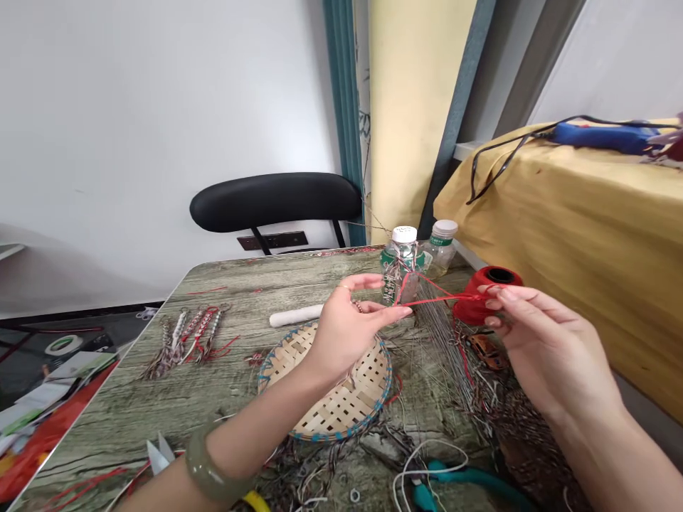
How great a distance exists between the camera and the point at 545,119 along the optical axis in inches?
11.42

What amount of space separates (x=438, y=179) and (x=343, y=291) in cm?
39.4

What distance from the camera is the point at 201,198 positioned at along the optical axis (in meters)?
0.619

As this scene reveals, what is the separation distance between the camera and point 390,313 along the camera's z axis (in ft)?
0.699

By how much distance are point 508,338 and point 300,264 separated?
457mm

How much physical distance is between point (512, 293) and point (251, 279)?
512 mm

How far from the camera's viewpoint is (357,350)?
18.4cm

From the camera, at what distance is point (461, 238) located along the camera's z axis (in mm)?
402

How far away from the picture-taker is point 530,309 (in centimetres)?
16.3

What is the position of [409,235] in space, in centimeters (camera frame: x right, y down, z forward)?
(8.8, -3.5, 28.6)

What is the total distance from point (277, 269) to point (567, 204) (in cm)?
53.3

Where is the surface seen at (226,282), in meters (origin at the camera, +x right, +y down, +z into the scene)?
(-0.272, 0.083, 0.545)

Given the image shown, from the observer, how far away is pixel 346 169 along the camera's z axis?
2.056 feet

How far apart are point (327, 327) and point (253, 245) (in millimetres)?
827

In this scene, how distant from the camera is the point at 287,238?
0.926 meters

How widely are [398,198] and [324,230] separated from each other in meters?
0.462

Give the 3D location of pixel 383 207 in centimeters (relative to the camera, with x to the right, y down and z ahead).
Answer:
(9.6, -14.6, 50.9)

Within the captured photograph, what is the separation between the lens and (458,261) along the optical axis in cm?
53.3
